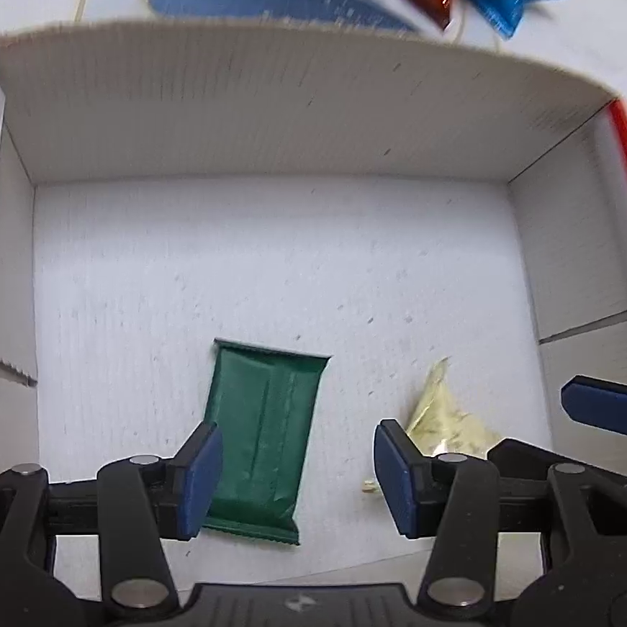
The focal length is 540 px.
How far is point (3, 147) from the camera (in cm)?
18.8
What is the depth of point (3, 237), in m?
0.19
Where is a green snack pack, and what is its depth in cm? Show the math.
Position in the image: (262, 396)
Edge pixels: (242, 535), (272, 349)
Size in pixels = √((272 − 242)² + (535 − 349)²) = 188 px
Actual size ≈ 8.7 cm
Depth = focal length × actual size / size in pixels = 540 × 8.7 / 188 = 25.0 cm
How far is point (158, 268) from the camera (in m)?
0.25
